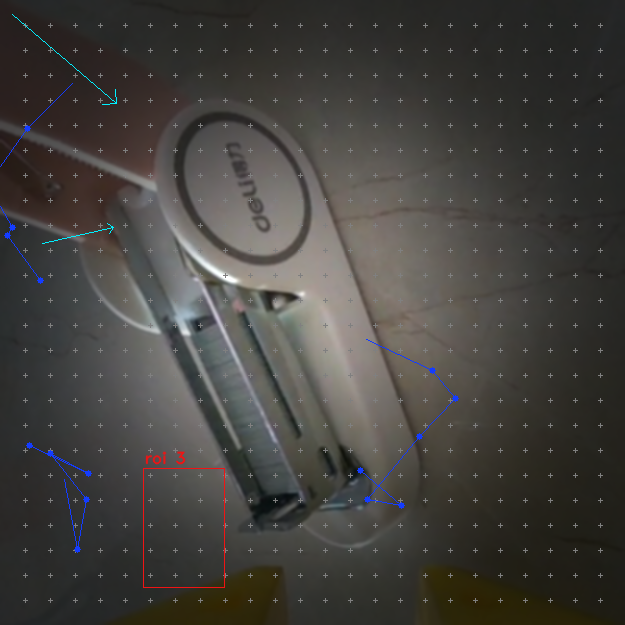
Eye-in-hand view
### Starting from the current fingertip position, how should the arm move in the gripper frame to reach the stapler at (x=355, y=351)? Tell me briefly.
0.1cm right, 3.2cm up and 1.6cm forward from the fingertips.

